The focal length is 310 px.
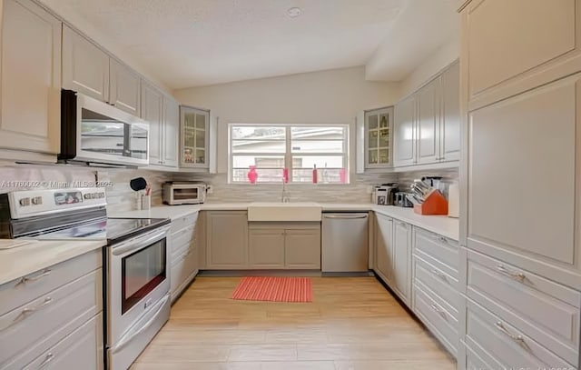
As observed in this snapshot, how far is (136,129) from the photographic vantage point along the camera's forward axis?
250cm

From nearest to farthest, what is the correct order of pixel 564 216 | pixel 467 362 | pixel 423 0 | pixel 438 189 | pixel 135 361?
pixel 564 216 → pixel 467 362 → pixel 135 361 → pixel 423 0 → pixel 438 189

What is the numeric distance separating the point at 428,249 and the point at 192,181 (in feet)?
10.3

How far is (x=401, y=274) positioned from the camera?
9.39 feet

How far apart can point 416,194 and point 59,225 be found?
10.3 feet

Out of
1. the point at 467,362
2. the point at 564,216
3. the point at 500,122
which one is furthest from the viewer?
the point at 467,362

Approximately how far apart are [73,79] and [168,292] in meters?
1.74

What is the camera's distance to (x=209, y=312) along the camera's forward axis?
2756 millimetres

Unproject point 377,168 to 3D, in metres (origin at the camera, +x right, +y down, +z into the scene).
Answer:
(1.12, -0.21, 3.97)

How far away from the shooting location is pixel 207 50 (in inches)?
123

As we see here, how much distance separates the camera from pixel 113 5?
2150 millimetres

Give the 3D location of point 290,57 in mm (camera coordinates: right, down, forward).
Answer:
(-5, -1511, 3641)

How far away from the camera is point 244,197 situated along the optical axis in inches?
169

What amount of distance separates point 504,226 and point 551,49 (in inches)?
27.8

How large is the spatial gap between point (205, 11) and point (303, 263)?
2776 mm

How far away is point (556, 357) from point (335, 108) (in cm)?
366

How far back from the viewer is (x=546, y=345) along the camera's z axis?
1.10 metres

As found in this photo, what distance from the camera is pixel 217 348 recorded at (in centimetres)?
216

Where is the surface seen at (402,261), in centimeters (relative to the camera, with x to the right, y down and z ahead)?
(104, 71, 284)

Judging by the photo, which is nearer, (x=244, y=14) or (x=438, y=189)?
(x=244, y=14)

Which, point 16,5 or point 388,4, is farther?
point 388,4

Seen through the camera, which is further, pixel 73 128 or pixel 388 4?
pixel 388 4

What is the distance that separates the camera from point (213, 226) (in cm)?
368
